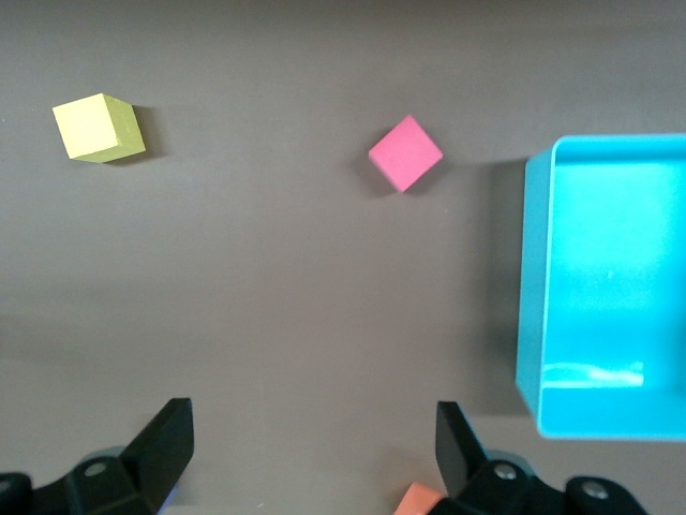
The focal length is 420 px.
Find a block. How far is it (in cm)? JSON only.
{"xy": [99, 126], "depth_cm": 46.9}
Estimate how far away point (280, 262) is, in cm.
54.6
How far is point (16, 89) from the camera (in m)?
0.53
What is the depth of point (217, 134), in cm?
52.6
